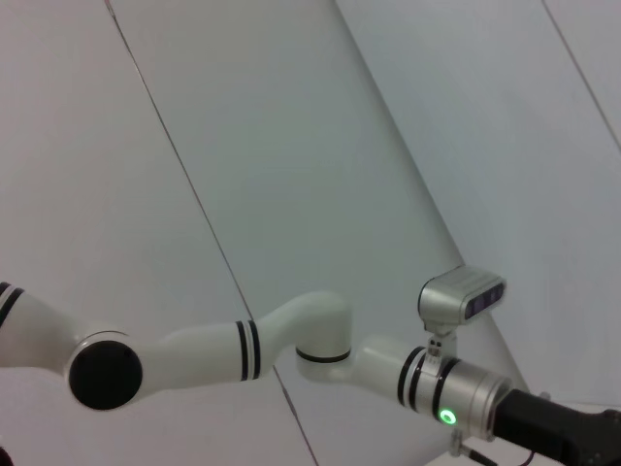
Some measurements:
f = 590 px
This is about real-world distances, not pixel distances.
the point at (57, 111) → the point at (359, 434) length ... 29.3 inches
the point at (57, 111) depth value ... 38.1 inches
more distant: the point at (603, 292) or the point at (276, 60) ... The point at (276, 60)
